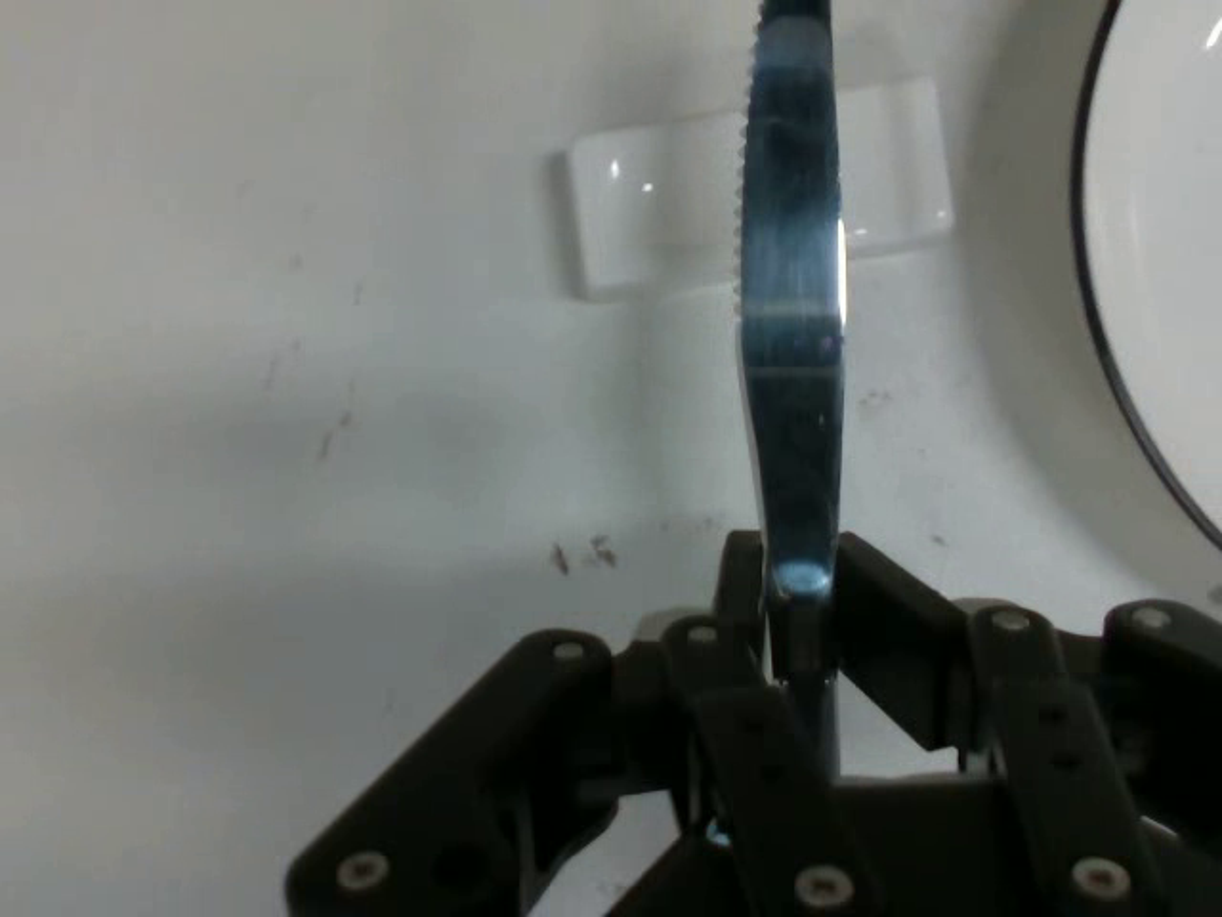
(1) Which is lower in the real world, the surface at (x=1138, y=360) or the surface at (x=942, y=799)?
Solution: surface at (x=1138, y=360)
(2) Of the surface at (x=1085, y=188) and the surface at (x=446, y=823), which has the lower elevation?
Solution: surface at (x=1085, y=188)
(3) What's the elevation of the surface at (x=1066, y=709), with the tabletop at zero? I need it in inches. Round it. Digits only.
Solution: 5
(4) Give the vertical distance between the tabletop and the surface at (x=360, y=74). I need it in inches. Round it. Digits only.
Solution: 0
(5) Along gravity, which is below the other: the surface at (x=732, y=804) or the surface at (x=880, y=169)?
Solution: surface at (x=880, y=169)
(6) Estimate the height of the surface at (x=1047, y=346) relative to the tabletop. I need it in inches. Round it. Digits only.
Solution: 0
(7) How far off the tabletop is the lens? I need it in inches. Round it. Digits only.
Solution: 9
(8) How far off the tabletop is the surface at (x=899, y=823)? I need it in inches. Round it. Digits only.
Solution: 5
